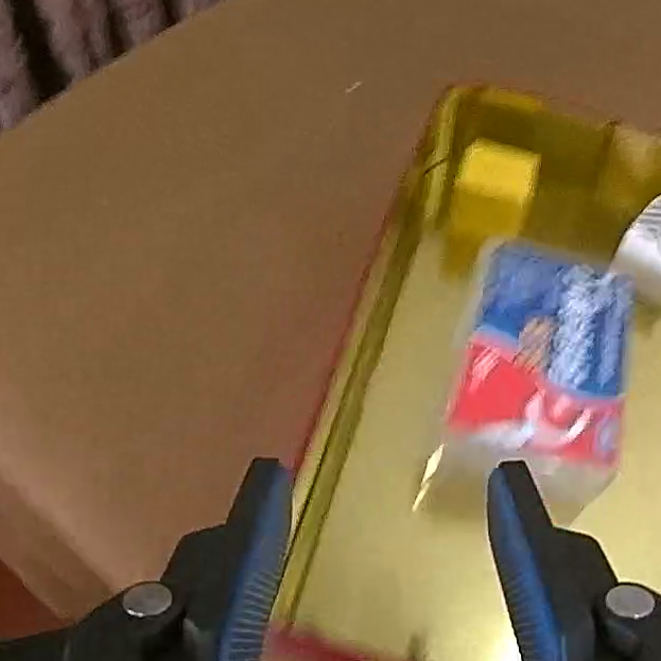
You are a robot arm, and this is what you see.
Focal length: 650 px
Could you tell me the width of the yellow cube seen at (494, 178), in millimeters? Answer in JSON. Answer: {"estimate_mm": 35}
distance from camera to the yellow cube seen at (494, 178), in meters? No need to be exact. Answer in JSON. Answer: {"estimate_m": 0.29}
